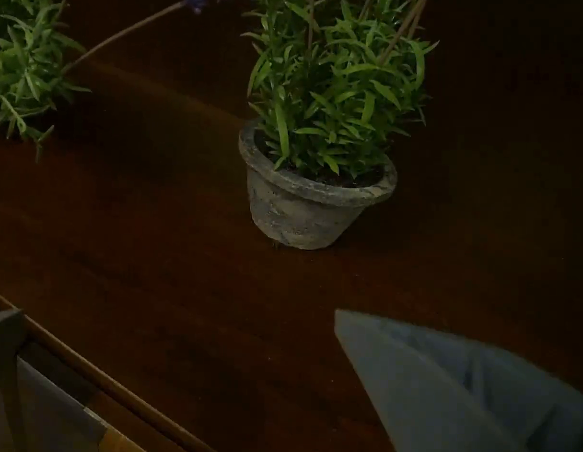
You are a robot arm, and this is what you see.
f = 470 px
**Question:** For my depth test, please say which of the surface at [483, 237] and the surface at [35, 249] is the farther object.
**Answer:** surface at [483, 237]

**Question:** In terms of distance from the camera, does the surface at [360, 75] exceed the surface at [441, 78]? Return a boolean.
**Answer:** False

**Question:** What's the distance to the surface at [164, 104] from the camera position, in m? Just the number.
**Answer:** 0.425

